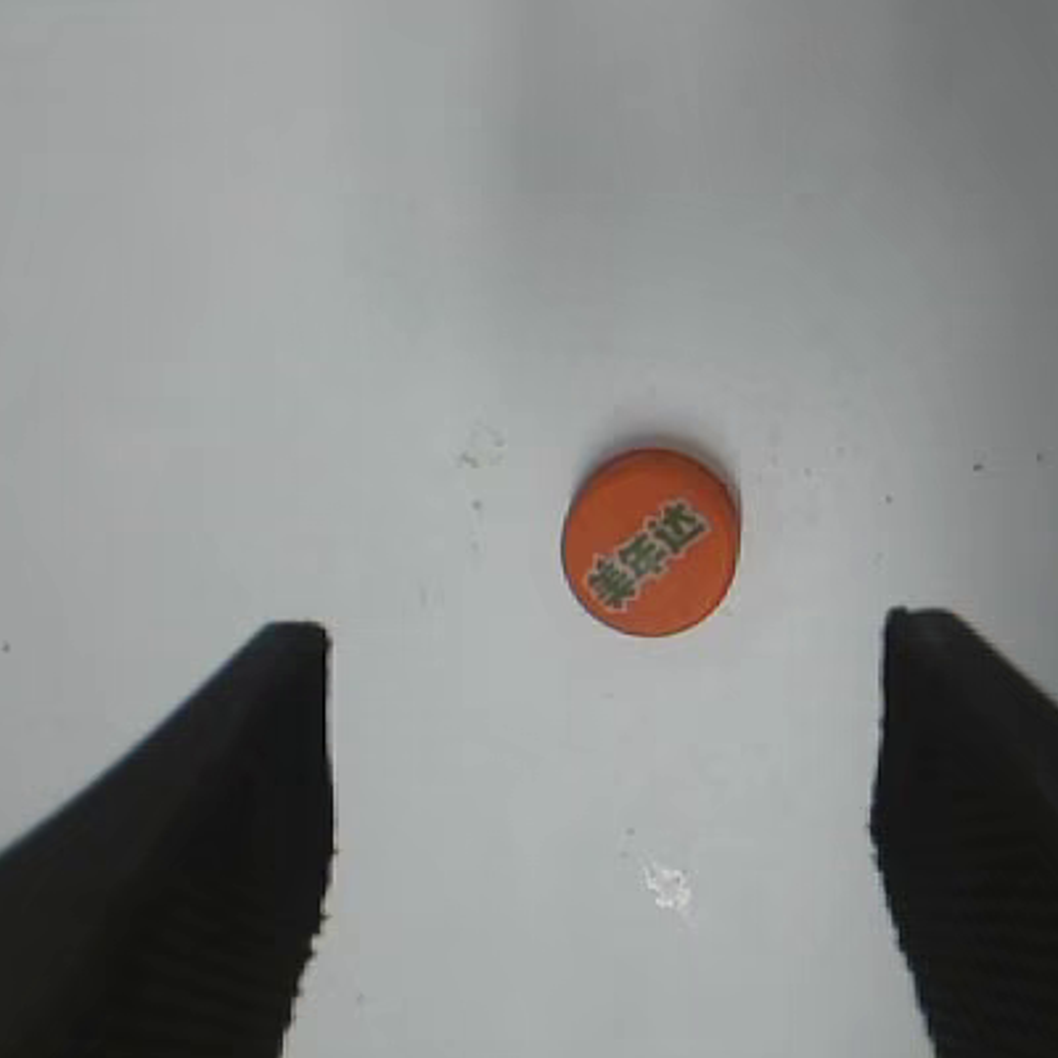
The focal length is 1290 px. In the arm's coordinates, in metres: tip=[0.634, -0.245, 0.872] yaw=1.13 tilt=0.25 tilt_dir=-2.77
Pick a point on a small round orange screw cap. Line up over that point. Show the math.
Small round orange screw cap: at (651, 535)
Going straight down, the gripper lands at: (688, 488)
Offset right in the image: about -0.005 m
Offset up in the image: about -0.007 m
Image right, in the arm's axes = (cos(yaw), sin(yaw)) = (cos(1.13), sin(1.13)) = (0.427, 0.904)
Image up, in the arm's axes = (-sin(yaw), cos(yaw)) = (-0.904, 0.427)
Move = offset right * image right + offset up * image up = -0.005 * (0.427, 0.904) + (-0.007) * (-0.904, 0.427) = (0.004, -0.008) m
Target = tip + move = (0.634, -0.245) + (0.004, -0.008) = (0.638, -0.253) m
Distance to move = sqrt(0.004^2 + (-0.008)^2) = 0.009 m
Lined up already (within 0.02 m)? 0.009 < 0.02, so yes
